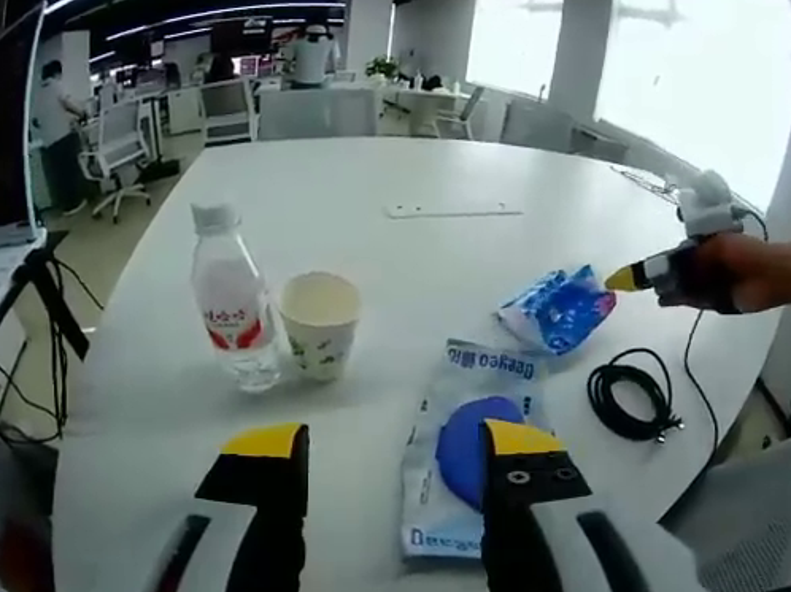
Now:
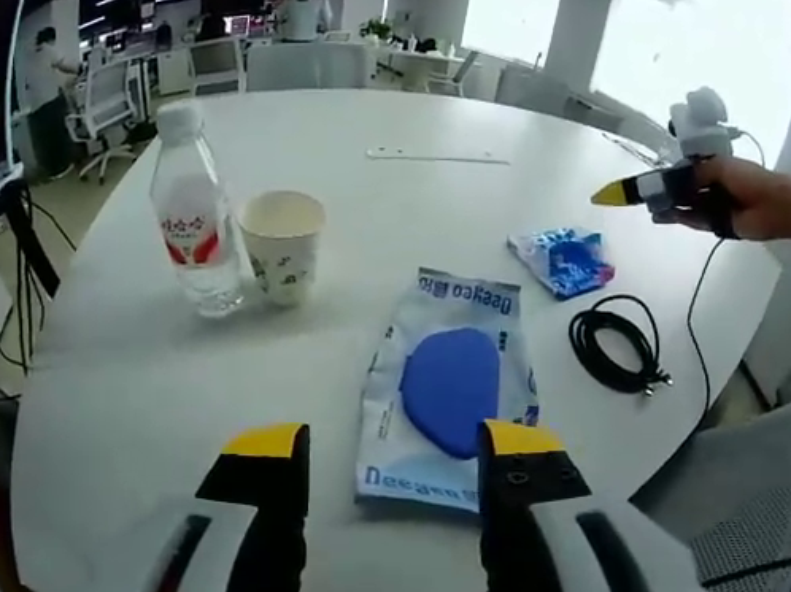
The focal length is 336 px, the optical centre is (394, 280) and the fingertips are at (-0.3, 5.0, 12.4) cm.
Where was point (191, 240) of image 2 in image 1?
[234, 328]
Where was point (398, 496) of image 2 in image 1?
[440, 554]
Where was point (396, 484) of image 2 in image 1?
[438, 543]
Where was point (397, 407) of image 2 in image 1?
[435, 474]
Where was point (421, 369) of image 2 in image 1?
[454, 436]
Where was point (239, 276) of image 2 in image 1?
[278, 355]
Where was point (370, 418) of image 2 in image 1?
[412, 485]
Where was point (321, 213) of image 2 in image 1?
[356, 297]
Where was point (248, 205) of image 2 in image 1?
[285, 288]
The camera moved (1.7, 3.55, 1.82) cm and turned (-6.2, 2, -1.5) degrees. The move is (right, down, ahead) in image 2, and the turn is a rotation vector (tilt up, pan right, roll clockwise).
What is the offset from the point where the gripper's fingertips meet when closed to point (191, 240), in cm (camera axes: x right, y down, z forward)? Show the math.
Same point in image 1: (234, 328)
Lens distortion: too large to triangulate
Depth by eye ≈ 20.0 cm
Right of the camera ≈ -14.0 cm
Down from the camera ≈ -2.8 cm
Offset = (right, down, depth) − fingertips = (-14.0, -2.8, 20.0) − (-0.3, 5.0, 12.4) = (-13.7, -7.8, 7.6) cm
If I closed now, would that point be between the fingertips? no
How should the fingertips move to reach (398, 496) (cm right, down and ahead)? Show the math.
Same point in image 1: (440, 554)
Lens distortion: too large to triangulate
Depth by eye ≈ 15.9 cm
Right of the camera ≈ 0.2 cm
Down from the camera ≈ 12.1 cm
Offset = (right, down, depth) − fingertips = (0.2, 12.1, 15.9) − (-0.3, 5.0, 12.4) = (0.5, 7.1, 3.5) cm
If I closed now, would that point be between the fingertips? no
